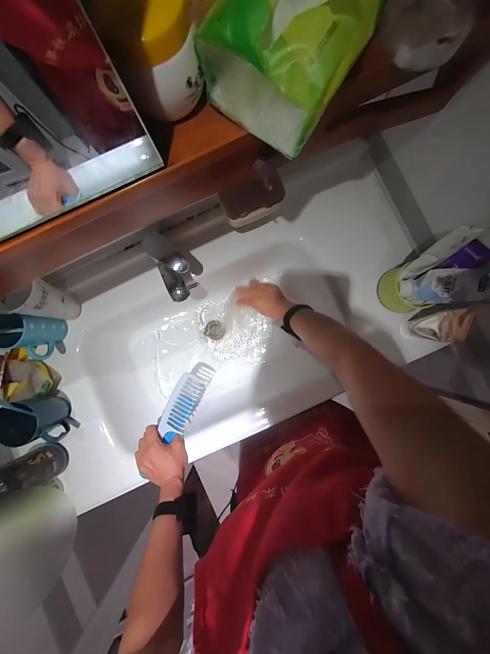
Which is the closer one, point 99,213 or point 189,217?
point 99,213

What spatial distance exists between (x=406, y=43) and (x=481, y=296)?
360mm

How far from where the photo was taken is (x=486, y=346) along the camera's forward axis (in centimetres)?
49.3

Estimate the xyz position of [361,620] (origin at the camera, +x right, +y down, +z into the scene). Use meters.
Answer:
(0.068, 0.173, 0.141)

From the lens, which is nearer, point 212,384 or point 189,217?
point 189,217

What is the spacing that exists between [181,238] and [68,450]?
550 mm

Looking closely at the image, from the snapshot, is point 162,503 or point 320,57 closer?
point 320,57

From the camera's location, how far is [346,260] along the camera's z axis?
0.590 meters

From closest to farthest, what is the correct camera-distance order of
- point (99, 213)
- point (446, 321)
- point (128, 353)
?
point (99, 213) → point (446, 321) → point (128, 353)

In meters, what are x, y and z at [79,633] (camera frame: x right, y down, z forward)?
(-0.347, 0.643, 0.500)

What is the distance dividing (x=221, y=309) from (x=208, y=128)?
49.2cm

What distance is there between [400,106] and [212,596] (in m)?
0.594

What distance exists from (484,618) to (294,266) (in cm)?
58.3

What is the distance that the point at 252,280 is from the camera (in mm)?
657

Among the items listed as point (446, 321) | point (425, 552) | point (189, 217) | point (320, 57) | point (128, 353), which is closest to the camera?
point (425, 552)

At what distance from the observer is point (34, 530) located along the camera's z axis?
1.559ft

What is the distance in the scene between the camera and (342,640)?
0.140 m

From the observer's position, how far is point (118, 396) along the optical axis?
60.9cm

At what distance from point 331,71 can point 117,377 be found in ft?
2.220

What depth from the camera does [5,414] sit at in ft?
1.494

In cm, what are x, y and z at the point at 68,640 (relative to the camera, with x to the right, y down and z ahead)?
(-35.5, 63.1, 48.1)

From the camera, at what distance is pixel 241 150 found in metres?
0.246

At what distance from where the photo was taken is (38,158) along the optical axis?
0.524 m
